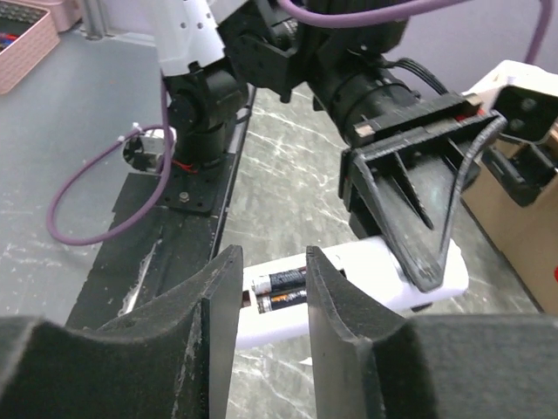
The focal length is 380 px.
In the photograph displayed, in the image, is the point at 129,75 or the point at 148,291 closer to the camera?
the point at 148,291

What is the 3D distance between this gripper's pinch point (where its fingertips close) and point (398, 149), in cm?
11.2

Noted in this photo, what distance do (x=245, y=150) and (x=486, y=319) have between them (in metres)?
0.530

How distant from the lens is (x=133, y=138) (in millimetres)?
524

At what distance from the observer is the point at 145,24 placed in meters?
0.685

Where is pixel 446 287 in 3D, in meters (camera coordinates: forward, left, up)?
(0.202, -0.091, -0.042)

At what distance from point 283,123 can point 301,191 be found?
0.466ft

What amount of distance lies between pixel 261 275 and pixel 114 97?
0.485m

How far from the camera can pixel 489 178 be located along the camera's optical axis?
18.90 inches

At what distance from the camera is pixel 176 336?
67mm

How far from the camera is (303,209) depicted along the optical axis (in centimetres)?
49.7

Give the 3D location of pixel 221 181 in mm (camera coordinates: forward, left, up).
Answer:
(500, 76, 37)

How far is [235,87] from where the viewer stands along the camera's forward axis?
0.420 m

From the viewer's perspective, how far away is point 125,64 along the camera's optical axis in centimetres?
63.7

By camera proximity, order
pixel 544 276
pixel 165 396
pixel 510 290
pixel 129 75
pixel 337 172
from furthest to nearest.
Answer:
pixel 129 75 > pixel 337 172 > pixel 510 290 > pixel 544 276 > pixel 165 396

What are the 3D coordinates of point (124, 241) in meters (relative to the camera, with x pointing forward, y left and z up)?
(0.426, 0.173, -0.036)

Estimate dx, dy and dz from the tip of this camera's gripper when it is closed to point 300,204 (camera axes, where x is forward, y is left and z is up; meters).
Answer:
(0.352, -0.031, 0.024)

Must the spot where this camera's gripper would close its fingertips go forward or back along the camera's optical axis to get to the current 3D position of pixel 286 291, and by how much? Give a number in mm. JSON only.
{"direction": "forward", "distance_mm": 58}

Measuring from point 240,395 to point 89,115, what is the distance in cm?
43.7

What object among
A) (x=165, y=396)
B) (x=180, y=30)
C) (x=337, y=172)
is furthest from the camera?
(x=337, y=172)

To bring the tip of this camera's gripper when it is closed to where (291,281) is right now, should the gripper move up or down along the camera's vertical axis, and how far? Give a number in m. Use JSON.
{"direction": "down", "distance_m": 0.022}

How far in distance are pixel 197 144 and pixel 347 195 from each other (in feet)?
0.881

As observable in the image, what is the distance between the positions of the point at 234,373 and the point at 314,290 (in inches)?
11.38

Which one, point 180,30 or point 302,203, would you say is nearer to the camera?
point 180,30

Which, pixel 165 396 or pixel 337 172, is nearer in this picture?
pixel 165 396

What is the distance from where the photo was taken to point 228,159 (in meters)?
0.526

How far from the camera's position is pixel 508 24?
615 mm
